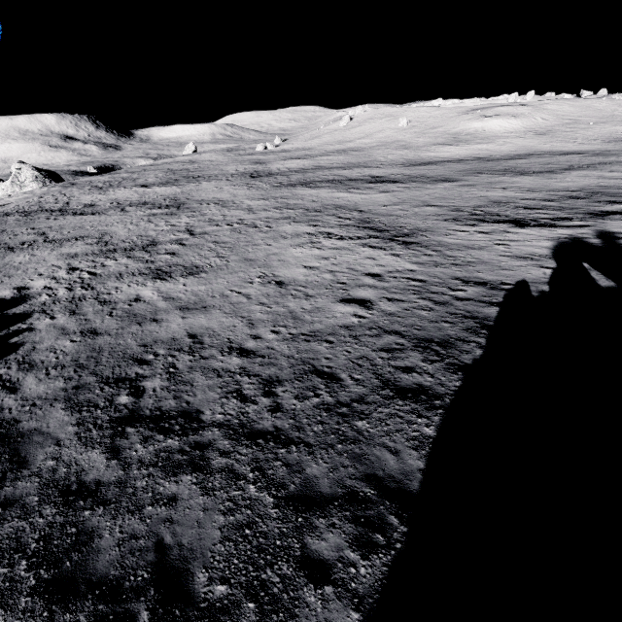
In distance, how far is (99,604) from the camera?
16.0 feet

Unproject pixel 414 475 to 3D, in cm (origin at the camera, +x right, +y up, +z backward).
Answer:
(207, -330, -622)

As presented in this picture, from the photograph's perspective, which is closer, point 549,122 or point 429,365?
point 429,365

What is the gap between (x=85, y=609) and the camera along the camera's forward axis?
483 centimetres

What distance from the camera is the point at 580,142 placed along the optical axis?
5869 centimetres

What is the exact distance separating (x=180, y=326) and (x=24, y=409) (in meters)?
5.53

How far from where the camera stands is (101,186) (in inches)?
2319

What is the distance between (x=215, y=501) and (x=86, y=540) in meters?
2.37

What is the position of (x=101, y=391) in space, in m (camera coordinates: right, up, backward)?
(-6.80, -2.60, -10.10)

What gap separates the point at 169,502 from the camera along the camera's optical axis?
20.8ft

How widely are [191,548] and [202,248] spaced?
20064 millimetres

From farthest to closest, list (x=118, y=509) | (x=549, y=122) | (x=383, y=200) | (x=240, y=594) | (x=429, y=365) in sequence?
(x=549, y=122)
(x=383, y=200)
(x=429, y=365)
(x=118, y=509)
(x=240, y=594)

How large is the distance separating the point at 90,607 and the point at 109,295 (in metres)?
15.0

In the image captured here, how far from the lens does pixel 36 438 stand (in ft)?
27.8

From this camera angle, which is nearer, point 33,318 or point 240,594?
point 240,594

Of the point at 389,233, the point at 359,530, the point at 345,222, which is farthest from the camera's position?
the point at 345,222

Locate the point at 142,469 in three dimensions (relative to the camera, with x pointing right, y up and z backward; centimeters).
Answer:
(-394, -371, -726)

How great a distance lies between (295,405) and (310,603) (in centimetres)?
442

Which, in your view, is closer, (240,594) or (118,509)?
(240,594)

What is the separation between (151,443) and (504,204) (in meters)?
30.7

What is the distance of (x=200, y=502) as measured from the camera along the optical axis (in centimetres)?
625

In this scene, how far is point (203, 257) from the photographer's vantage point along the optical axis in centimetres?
2095

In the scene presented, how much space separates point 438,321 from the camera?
38.8 ft
